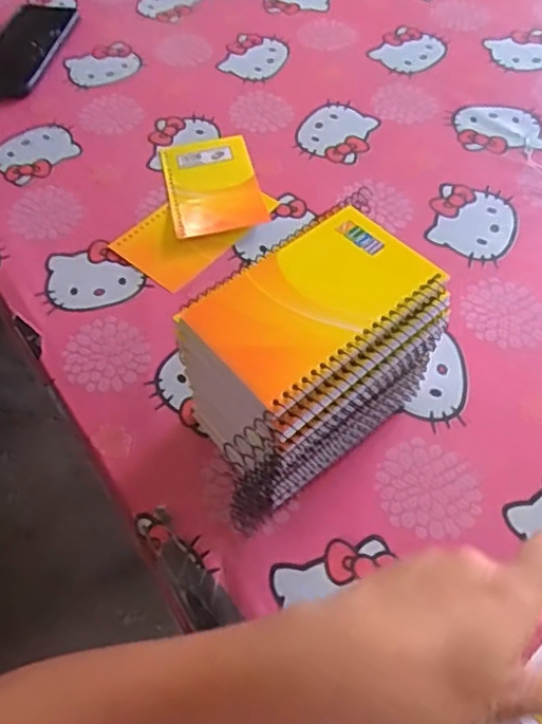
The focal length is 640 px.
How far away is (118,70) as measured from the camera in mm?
686

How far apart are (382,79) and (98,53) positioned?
0.310 meters

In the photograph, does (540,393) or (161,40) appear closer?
(540,393)

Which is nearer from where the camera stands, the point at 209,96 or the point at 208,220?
the point at 208,220

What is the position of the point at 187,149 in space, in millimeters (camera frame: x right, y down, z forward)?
(-80, -203, 604)

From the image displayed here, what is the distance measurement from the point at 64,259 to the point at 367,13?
0.469 meters

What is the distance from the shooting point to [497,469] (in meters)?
0.417

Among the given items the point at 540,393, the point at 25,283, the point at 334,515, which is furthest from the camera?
the point at 25,283

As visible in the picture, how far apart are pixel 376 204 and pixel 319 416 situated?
0.914ft

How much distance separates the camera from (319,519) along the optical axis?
1.320 ft

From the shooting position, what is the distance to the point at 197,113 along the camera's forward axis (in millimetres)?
633

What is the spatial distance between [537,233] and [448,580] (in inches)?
14.24

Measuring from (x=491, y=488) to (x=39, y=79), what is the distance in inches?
23.50

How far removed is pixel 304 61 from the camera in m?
0.682

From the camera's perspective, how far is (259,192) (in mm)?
564

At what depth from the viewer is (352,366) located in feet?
1.115

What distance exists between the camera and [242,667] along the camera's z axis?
255 millimetres

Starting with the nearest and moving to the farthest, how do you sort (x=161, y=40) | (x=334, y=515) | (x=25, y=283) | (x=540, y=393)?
(x=334, y=515) → (x=540, y=393) → (x=25, y=283) → (x=161, y=40)

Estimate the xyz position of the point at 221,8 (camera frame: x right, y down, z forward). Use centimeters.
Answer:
(-5.9, -41.7, 74.1)

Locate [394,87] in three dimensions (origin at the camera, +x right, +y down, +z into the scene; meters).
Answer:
(0.127, -0.282, 0.648)

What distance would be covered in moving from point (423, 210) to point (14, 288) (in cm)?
34.6

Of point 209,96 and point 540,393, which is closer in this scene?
point 540,393

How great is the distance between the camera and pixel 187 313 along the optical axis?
0.354 metres
